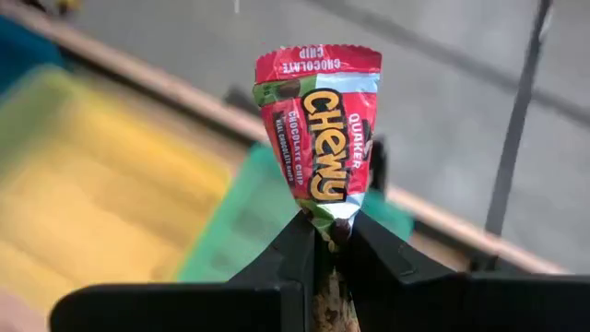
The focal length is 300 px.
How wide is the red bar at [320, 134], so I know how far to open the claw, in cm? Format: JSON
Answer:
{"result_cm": 3.0}
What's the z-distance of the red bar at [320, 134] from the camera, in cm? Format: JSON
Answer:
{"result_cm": 8.3}
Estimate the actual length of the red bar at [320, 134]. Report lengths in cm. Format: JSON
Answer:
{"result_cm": 4.7}
